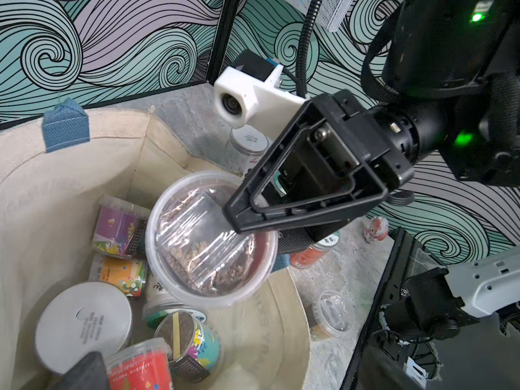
(1) Does the robot need to move its hand up or down, as its camera sees things, to point at the canvas bag at 31,170? Answer in a sentence.
Solution: That's a move up.
(2) Determine if the canvas bag at 31,170 is positioned left of the end effector. (Y/N)
Solution: Y
